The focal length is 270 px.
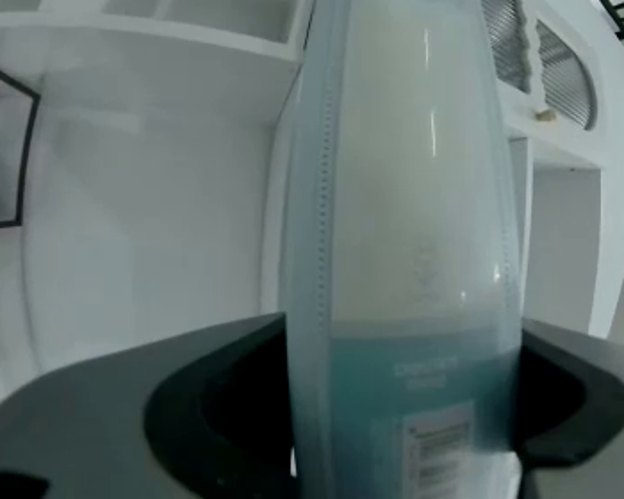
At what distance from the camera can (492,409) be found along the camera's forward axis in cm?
7.8

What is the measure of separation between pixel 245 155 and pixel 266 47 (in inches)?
9.14

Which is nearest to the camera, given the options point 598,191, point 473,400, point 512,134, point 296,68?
point 473,400

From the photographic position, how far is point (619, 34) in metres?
0.698

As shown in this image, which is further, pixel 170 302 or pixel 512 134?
pixel 170 302

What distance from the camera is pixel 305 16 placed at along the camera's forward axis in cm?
18.3

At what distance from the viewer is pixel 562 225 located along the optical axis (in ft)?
1.433

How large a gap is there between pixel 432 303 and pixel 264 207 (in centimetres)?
37.8

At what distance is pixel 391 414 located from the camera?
0.081 meters

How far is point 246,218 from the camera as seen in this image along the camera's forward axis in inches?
17.06

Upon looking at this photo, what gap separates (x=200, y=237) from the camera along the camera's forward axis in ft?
1.388

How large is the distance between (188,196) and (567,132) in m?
0.611

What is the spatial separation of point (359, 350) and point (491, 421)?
0.057 m

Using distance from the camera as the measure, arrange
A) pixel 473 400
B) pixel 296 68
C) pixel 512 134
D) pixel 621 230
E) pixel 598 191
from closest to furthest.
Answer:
pixel 473 400
pixel 296 68
pixel 512 134
pixel 598 191
pixel 621 230

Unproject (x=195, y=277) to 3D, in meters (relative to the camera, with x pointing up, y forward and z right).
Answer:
(-0.046, 0.435, -0.182)

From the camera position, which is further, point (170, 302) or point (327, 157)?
point (170, 302)

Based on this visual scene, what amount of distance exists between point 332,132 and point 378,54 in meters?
0.037

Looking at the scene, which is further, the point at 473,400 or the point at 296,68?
the point at 296,68

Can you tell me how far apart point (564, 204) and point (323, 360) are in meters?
0.661

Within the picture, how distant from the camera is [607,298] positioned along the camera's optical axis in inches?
34.02

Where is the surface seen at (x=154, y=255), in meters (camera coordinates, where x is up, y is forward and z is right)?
(-0.016, 0.410, -0.239)

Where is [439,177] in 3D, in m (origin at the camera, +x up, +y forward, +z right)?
(0.024, 0.081, 0.042)

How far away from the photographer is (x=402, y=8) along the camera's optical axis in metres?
0.077
